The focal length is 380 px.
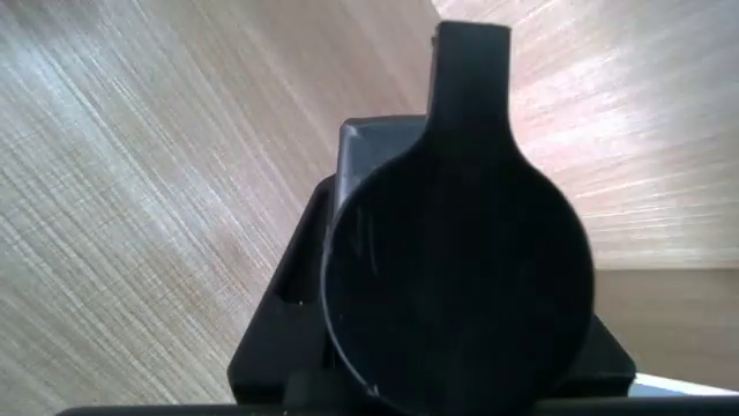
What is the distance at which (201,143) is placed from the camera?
0.243m

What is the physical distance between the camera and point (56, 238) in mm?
195

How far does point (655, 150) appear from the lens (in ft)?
1.144

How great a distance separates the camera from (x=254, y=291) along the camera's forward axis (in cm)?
24.8

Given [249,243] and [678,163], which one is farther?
[678,163]

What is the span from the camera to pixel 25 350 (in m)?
0.183

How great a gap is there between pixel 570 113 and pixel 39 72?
0.418 metres

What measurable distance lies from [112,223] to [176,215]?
3.3 centimetres

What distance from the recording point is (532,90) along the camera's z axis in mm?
388

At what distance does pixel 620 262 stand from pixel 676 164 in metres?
0.134

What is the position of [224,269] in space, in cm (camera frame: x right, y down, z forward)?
(-9.2, 4.0, 24.0)

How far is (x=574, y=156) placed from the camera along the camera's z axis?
40.2cm

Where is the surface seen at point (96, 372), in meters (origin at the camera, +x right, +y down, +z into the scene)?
(-0.143, 0.087, 0.196)

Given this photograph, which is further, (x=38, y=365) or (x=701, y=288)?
(x=701, y=288)

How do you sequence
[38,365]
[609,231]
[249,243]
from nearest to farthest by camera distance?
[38,365]
[249,243]
[609,231]

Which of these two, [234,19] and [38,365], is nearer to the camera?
[38,365]

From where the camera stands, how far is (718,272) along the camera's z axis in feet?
1.148

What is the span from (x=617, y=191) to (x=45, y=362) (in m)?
0.479

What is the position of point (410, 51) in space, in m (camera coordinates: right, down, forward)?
(0.039, -0.148, 0.361)

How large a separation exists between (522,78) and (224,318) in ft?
1.159

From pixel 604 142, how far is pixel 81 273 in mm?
435

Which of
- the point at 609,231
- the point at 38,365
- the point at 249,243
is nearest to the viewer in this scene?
the point at 38,365

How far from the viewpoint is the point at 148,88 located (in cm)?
22.9
